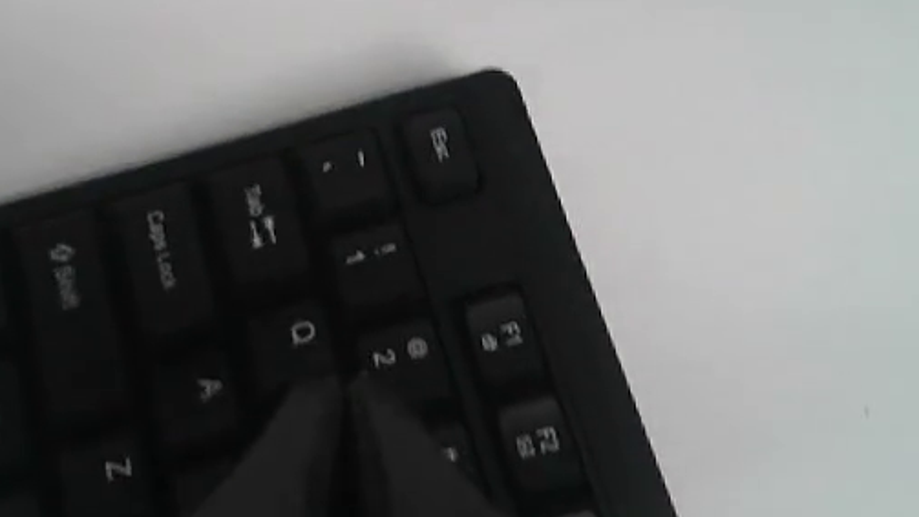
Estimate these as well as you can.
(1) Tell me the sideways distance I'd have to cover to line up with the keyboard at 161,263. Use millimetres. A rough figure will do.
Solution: left 34 millimetres
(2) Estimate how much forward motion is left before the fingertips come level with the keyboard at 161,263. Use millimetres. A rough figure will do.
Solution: 59 millimetres
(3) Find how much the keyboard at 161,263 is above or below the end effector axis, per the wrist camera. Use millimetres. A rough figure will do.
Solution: up 8 millimetres
